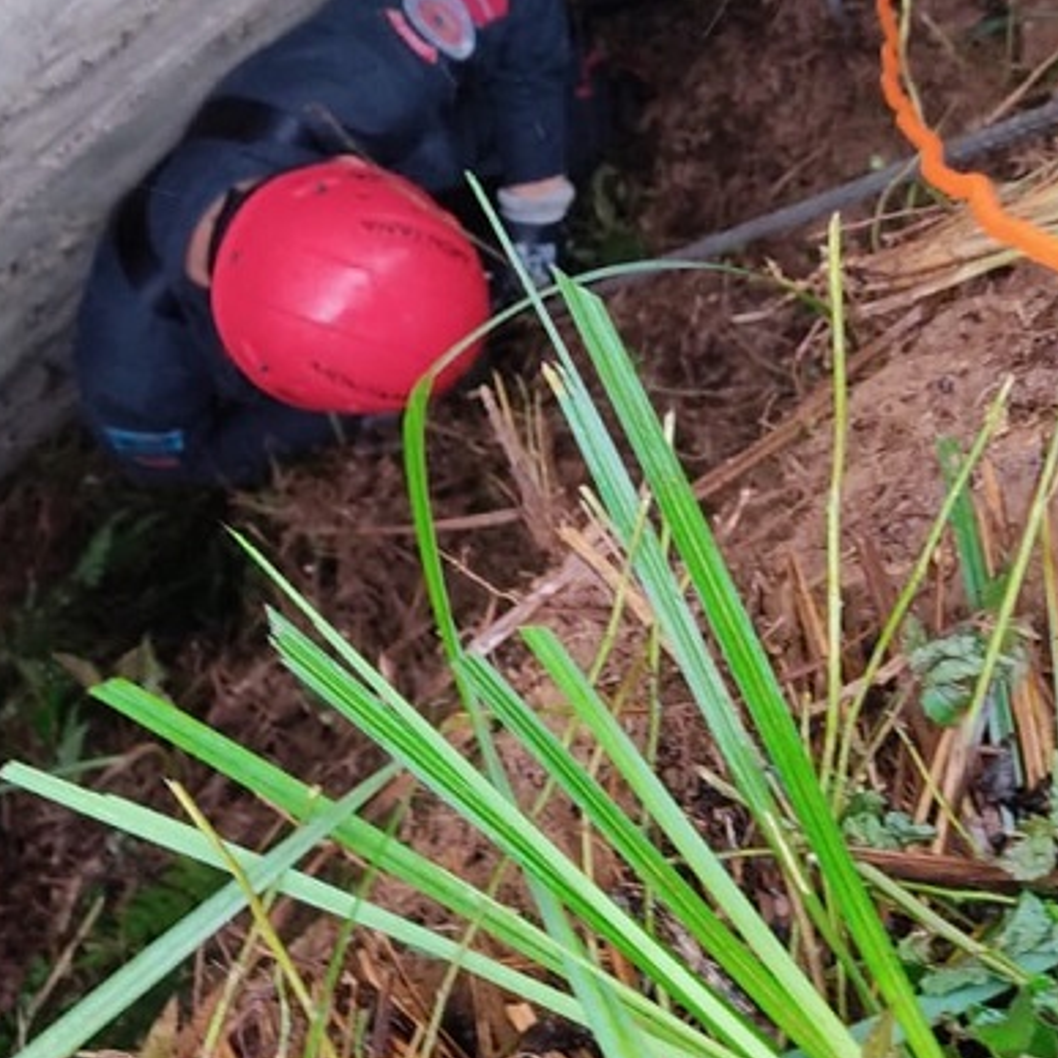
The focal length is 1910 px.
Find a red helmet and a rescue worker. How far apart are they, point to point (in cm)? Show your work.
Red helmet: pixel (345, 288), depth ≈ 168.5 cm
Rescue worker: pixel (334, 217), depth ≈ 171.1 cm
Offset in the image plane ≈ 6.8 cm
Depth offset = 171.1 - 168.5 = 2.6 cm
Distance = √(offset in the image plane² + depth offset²) = √(6.8² + 2.6²) = 7.3 cm
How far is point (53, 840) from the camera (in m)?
1.924
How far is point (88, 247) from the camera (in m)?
1.935
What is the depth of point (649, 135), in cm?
207.9
